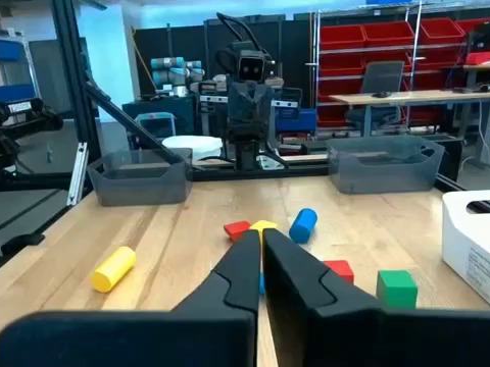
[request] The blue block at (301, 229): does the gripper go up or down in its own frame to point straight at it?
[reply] You'd move down.
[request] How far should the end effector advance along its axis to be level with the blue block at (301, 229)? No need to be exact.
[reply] The blue block at (301, 229): 32 centimeters.
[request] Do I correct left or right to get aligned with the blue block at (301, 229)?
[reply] Right.
